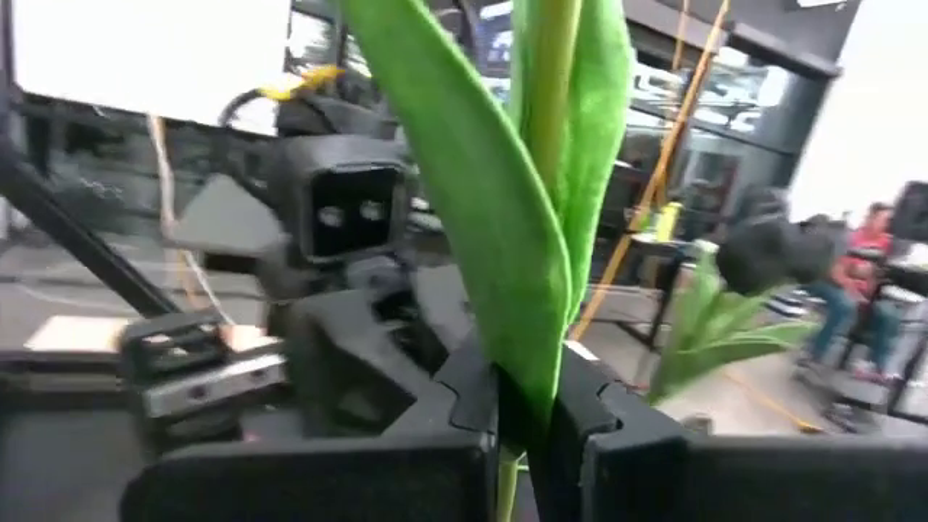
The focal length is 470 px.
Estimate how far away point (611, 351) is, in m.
3.017
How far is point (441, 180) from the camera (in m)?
0.074
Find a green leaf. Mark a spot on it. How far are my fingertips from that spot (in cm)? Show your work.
Where the fingertips would meet: at (518, 341), depth ≈ 10.9 cm
Green leaf: at (487, 196), depth ≈ 7.2 cm
Ahead = object depth - fingertip depth = 7.2 - 10.9 = -3.7 cm
Right of the fingertips ≈ -0.8 cm
Down from the fingertips ≈ -2.8 cm
Total distance = √(ahead² + right² + down²) = √((-3.7)² + (-0.8)² + (-2.8)²) = 4.7 cm
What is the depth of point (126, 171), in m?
2.886
